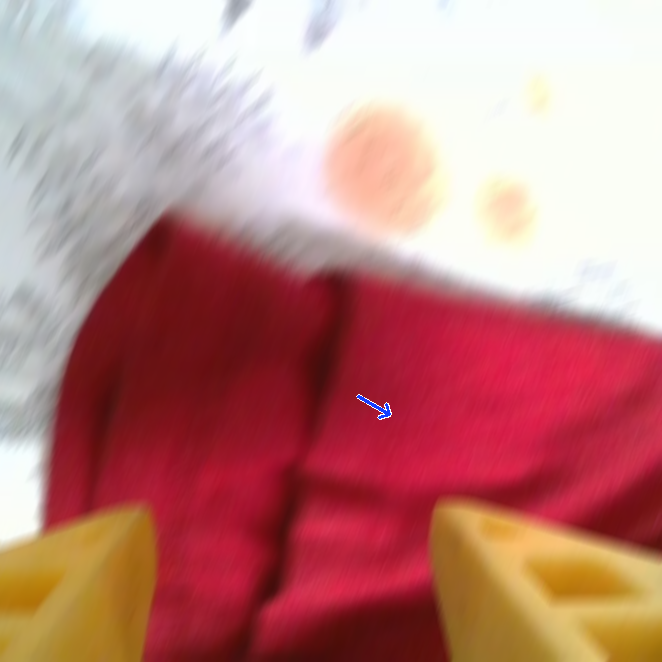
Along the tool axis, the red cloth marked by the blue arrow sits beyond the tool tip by 5.4 centimeters.
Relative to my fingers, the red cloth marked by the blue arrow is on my right.
